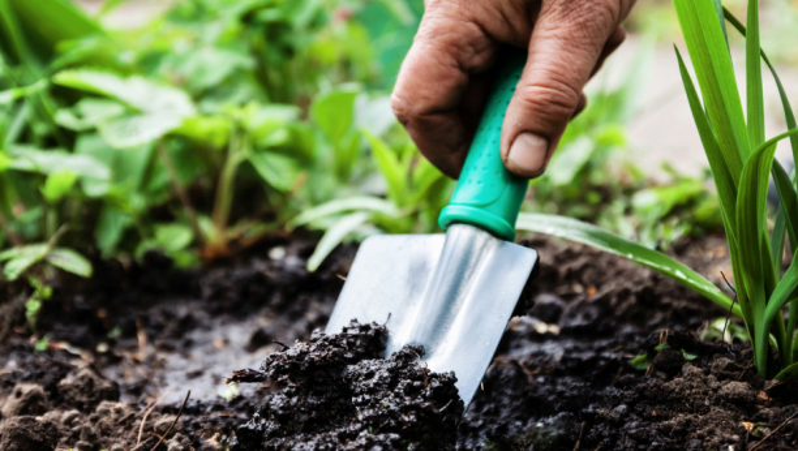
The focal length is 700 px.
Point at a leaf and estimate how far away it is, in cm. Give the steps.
Location: (623, 249)
Endpoints: (522, 213), (738, 306)
Span in the image = sqrt((738 - 522)**2 + (306 - 213)**2) = 235 px
Physical span ~ 9.9 cm
Distance = focal length * physical span / span in the image = 700 * 9.9 / 235 = 29.5 cm
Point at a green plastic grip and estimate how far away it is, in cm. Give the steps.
Location: (488, 168)
Endpoints: (480, 227), (510, 52)
Span in the image = sqrt((510 - 480)**2 + (227 - 52)**2) = 178 px
Physical span ~ 7.7 cm
Distance = focal length * physical span / span in the image = 700 * 7.7 / 178 = 30.3 cm
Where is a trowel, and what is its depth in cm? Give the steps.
Location: (451, 265)
Endpoints: (386, 356), (524, 56)
Span in the image = sqrt((524 - 386)**2 + (356 - 56)**2) = 330 px
Physical span ~ 14.1 cm
Distance = focal length * physical span / span in the image = 700 * 14.1 / 330 = 29.9 cm
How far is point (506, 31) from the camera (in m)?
0.320
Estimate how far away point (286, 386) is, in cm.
26.9
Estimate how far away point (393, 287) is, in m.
0.309
